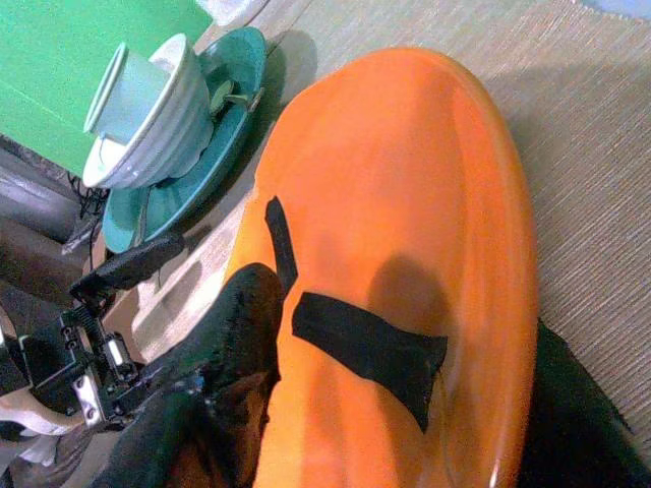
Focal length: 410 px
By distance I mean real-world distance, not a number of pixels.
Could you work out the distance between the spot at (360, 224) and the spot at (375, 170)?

19 mm

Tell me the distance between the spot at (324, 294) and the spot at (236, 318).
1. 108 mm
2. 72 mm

2. 72 mm

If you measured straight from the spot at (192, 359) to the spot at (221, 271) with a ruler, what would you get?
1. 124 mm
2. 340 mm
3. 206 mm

3. 206 mm

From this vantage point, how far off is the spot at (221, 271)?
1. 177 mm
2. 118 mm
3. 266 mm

3. 266 mm

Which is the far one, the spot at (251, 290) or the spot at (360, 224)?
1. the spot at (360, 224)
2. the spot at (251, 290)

1. the spot at (360, 224)

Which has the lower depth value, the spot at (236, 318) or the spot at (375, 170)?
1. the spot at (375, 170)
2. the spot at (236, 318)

2. the spot at (236, 318)

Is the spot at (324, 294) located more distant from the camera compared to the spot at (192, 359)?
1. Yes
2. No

1. Yes

